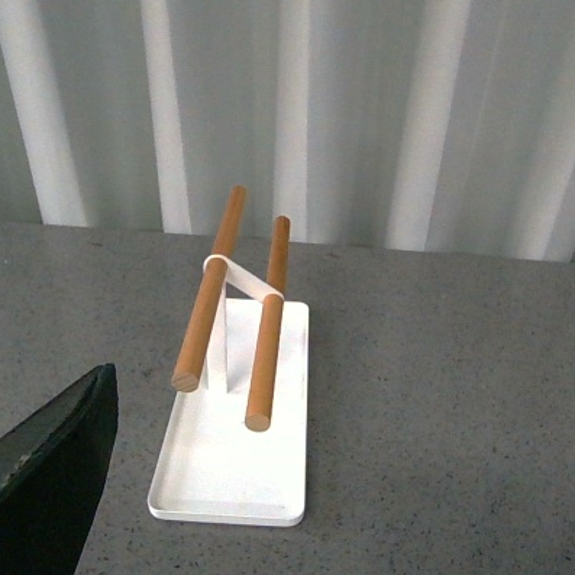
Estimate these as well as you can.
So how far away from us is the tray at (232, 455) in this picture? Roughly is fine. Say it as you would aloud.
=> forty-three centimetres
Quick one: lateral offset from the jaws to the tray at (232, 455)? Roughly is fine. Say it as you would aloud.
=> left: six centimetres
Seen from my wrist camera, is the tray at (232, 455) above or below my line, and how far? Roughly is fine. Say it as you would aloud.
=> down: twenty-seven centimetres
